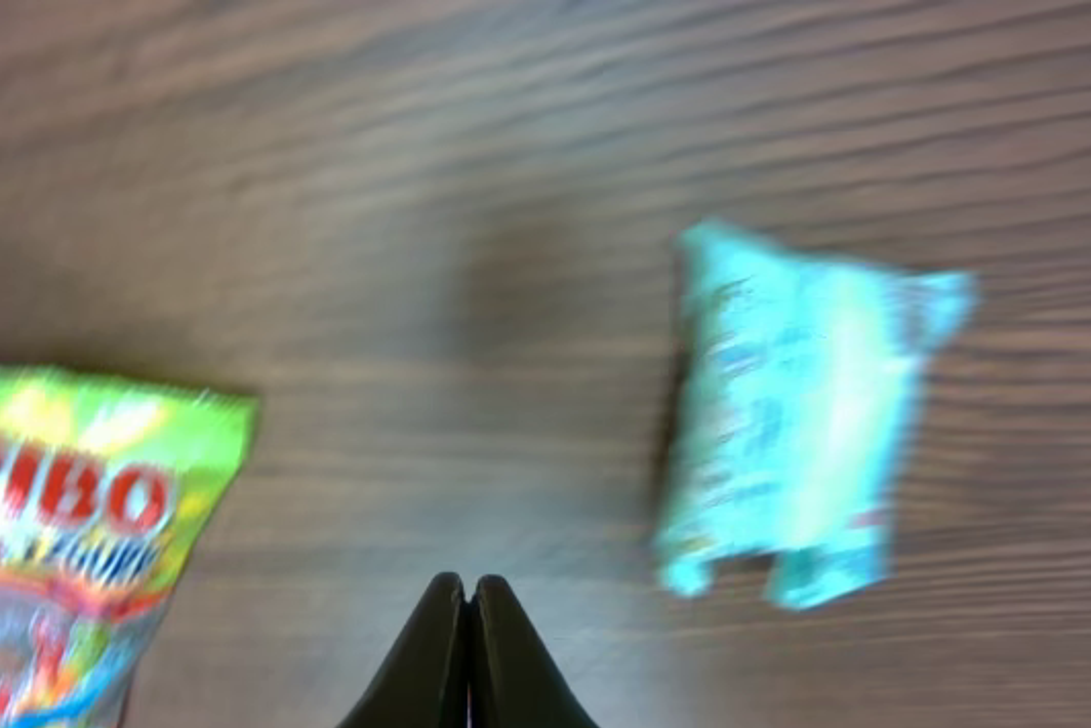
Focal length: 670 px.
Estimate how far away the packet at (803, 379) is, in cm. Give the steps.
Real size ≈ 9.2 cm
Edge pixels: (766, 552), (830, 259)
Size in pixels = √((830 - 766)² + (552 - 259)²) = 300 px
Distance = focal length · real size / size in pixels = 670 · 9.2 / 300 = 20.5 cm
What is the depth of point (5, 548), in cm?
20.8
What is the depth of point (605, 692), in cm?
25.4
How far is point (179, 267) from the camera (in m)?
0.23
